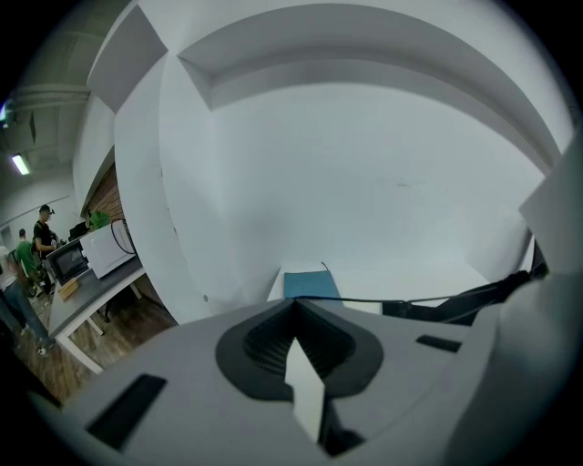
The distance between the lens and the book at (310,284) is 374 mm.
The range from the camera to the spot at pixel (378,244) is 374 mm.
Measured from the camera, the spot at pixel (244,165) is 358 mm away.
